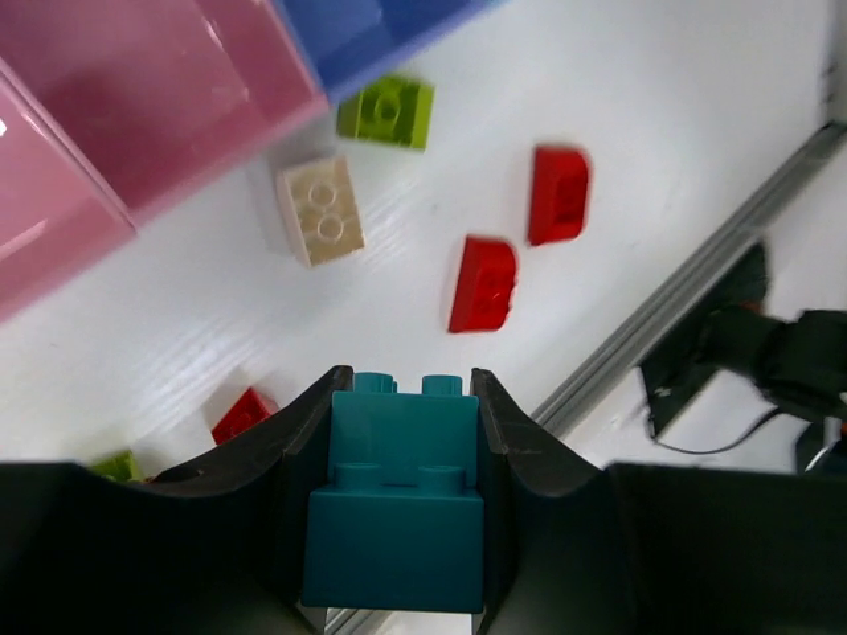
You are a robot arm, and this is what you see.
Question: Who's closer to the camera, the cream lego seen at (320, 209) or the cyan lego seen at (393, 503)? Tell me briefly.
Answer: Should be the cyan lego.

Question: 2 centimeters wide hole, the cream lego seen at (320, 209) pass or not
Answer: No

